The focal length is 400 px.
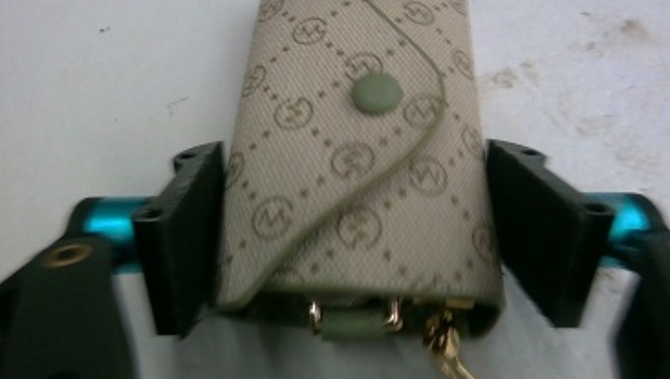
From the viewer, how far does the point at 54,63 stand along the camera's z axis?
127 mm

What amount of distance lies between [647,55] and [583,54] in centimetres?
2.0

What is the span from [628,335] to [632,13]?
12.6 cm

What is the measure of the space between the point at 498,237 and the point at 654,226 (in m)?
0.03

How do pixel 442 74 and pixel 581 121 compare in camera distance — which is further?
pixel 581 121

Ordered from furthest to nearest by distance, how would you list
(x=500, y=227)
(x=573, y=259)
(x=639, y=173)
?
(x=639, y=173), (x=500, y=227), (x=573, y=259)

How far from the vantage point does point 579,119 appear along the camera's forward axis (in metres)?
0.12

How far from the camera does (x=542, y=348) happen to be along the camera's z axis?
9.1 centimetres

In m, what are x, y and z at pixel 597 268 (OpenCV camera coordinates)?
(0.045, 0.014, 0.069)

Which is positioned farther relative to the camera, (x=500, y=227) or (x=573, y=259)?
(x=500, y=227)

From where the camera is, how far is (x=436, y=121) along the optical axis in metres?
0.08

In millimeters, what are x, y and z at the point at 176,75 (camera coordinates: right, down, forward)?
(-51, -36, 125)

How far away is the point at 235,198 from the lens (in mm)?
80

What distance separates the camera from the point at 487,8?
0.14 metres

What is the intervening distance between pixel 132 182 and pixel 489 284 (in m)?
0.09

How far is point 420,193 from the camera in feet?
0.25

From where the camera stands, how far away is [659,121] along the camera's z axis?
4.69 inches

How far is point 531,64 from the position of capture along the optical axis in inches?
5.05

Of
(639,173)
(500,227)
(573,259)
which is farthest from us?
(639,173)

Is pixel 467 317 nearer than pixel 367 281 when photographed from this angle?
No

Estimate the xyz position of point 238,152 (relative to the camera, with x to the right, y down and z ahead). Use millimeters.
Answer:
(-21, -8, 84)

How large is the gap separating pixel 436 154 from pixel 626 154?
0.07 meters

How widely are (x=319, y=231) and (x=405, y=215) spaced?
0.054 ft
